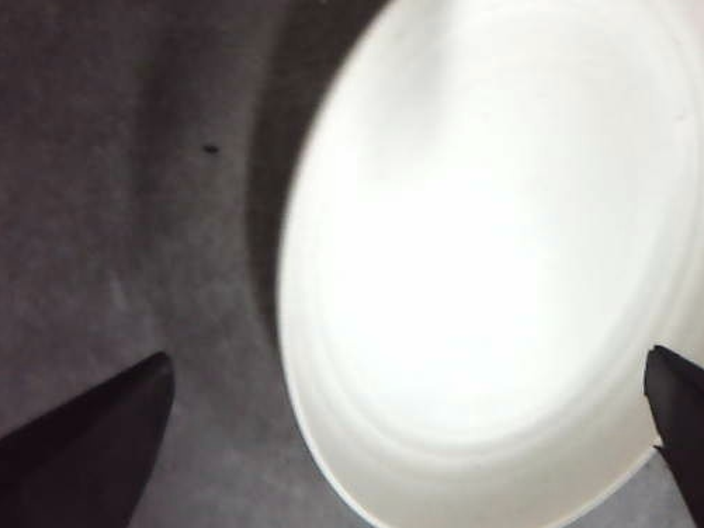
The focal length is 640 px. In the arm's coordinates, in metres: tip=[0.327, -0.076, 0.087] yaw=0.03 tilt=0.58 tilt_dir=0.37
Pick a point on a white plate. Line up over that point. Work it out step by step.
White plate: at (529, 198)
Going straight down, the gripper lands at: (313, 300)
Gap right in the picture ≈ 0.090 m
Gap up in the picture ≈ 0.017 m
Picture right, in the arm's axes = (cos(yaw), sin(yaw)) = (cos(0.03), sin(0.03)) = (1.000, 0.030)
Picture up, in the arm's axes = (-sin(yaw), cos(yaw)) = (-0.030, 1.000)
Move = gap right × picture right + gap up × picture up = 0.090 × (1.000, 0.030) + 0.017 × (-0.030, 1.000) = (0.089, 0.020) m
Goal = tip + move = (0.327, -0.076) + (0.089, 0.020) = (0.416, -0.056) m
Distance to move = √(0.089² + 0.020²) = 0.091 m
Already lined up (within 0.02 m)? 0.091 ≥ 0.02, so no
